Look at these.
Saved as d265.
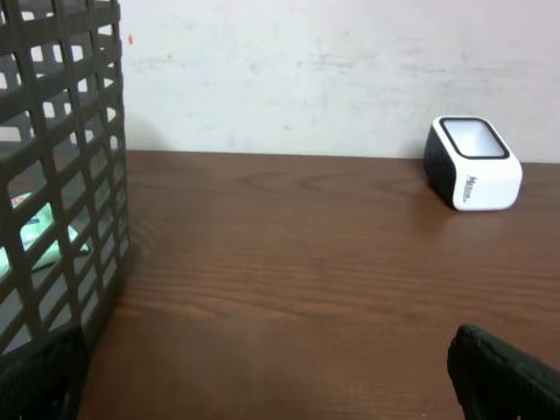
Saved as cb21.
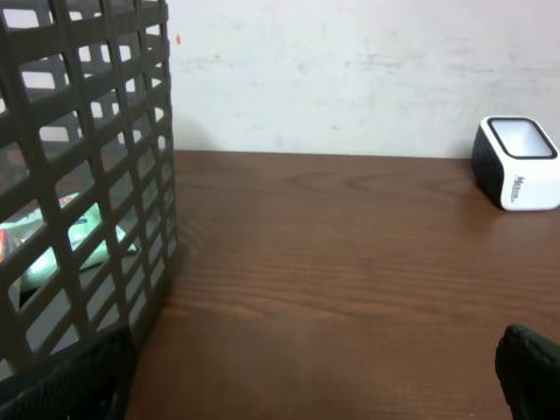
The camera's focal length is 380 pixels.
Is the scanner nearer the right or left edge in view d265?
right
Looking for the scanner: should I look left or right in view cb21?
right
